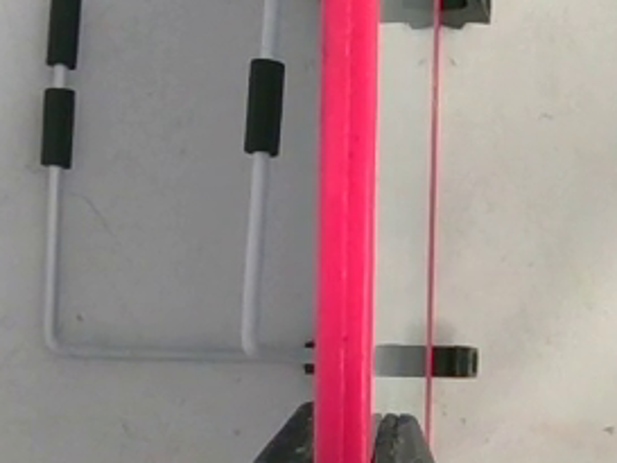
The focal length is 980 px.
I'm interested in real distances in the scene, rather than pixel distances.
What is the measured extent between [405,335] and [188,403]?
3.90 inches

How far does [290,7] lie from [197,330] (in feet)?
0.434

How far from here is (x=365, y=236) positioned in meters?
0.102

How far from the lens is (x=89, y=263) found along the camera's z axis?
353 millimetres

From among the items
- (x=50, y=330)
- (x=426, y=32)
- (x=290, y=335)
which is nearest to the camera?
(x=50, y=330)

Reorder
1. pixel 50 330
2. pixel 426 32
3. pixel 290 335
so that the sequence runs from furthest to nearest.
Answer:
pixel 426 32
pixel 290 335
pixel 50 330

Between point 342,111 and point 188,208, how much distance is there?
0.894ft

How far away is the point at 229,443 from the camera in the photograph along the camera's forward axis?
373 mm

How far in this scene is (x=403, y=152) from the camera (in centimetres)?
41.6

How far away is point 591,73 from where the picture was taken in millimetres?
470

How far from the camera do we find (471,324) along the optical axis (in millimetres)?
429

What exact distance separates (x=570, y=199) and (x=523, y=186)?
0.030 metres

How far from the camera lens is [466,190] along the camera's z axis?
1.416 feet

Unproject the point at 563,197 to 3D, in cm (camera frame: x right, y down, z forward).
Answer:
(12.1, -1.6, 45.8)

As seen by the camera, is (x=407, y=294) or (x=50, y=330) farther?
(x=407, y=294)

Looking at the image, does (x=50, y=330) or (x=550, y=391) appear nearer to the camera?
(x=50, y=330)

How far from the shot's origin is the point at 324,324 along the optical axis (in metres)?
0.102

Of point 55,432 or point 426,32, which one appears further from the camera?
point 426,32

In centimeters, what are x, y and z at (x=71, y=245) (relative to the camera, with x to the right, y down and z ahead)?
(-8.2, 0.5, 35.0)

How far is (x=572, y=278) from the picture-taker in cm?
45.9

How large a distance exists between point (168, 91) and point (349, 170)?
10.90 inches

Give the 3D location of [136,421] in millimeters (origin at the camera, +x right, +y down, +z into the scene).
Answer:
(-62, 69, 357)
